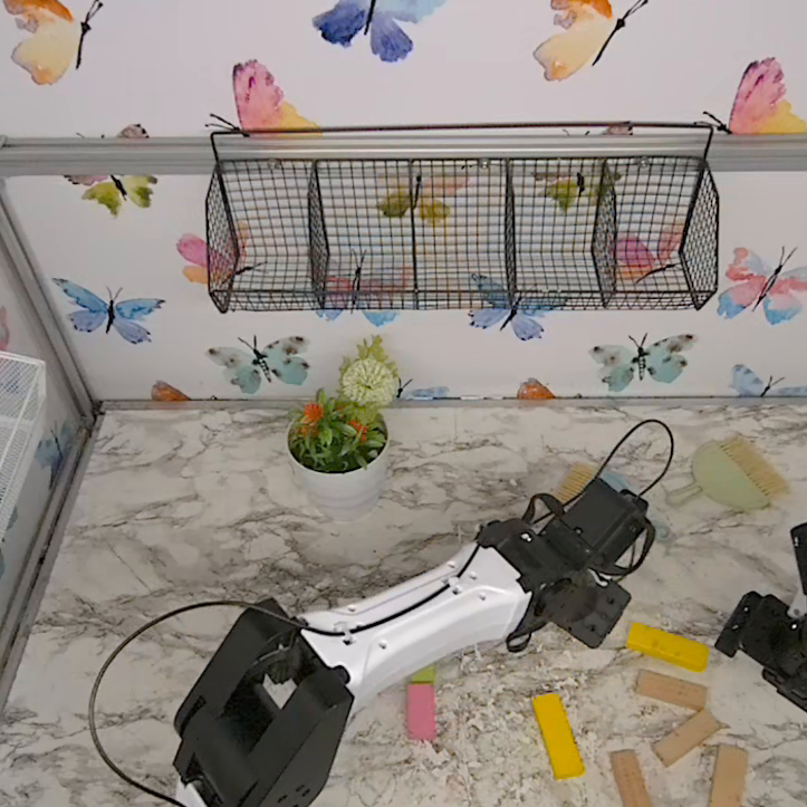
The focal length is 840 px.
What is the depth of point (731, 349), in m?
1.192
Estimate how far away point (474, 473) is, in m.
1.159
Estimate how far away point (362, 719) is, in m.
0.929
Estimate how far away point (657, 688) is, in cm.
94.9
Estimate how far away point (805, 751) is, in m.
0.913
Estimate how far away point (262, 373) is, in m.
1.240
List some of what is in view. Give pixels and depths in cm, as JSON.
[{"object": "white pot with plant", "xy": [338, 436], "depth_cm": 97.6}]
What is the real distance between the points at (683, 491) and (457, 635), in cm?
63.5
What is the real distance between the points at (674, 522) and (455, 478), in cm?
29.6
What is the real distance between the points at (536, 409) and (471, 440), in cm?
11.7
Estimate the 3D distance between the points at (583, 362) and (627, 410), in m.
0.098
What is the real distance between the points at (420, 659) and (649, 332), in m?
0.763
